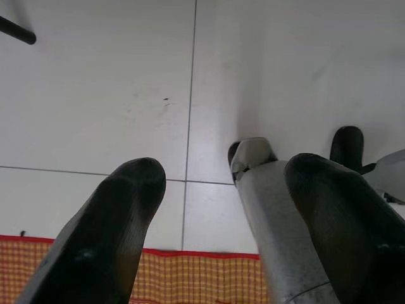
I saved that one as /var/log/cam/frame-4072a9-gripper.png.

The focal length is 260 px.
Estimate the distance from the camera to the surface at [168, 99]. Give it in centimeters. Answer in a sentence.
I'd estimate 63.7 cm.

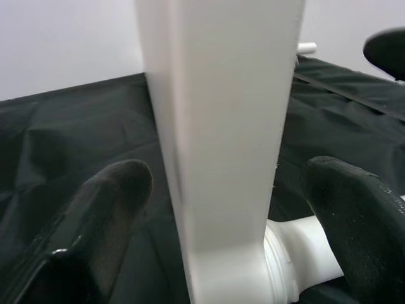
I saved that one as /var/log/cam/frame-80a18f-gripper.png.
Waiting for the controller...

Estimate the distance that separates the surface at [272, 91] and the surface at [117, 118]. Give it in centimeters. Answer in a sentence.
They're about 32.5 cm apart.

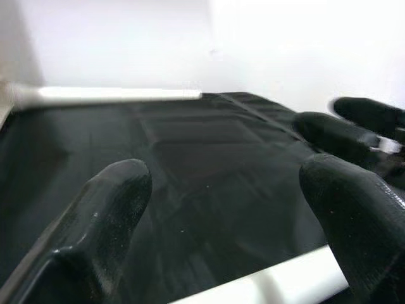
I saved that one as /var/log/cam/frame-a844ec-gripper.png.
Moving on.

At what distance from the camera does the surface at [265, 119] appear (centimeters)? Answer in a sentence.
The camera is 49.3 cm from the surface at [265, 119].

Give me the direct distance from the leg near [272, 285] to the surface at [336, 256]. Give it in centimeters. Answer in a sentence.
My estimate is 12.2 cm.

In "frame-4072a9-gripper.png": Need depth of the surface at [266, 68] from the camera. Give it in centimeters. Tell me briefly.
Roughly 61.4 cm from the viewpoint.

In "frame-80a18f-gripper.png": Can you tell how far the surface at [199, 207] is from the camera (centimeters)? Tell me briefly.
9.7 cm from the camera.

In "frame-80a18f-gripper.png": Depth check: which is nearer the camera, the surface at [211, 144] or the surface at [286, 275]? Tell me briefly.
The surface at [211, 144], I think.

